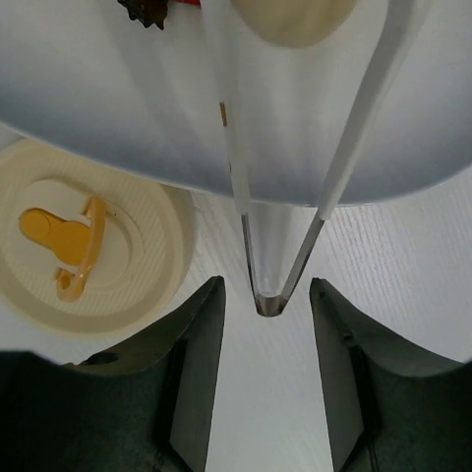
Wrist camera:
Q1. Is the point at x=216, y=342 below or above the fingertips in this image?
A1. Below

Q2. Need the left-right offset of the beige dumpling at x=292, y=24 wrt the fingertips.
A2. 0.8 centimetres right

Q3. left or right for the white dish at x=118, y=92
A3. Left

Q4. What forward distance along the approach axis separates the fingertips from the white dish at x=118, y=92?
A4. About 9.6 centimetres

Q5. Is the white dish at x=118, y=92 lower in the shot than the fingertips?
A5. No

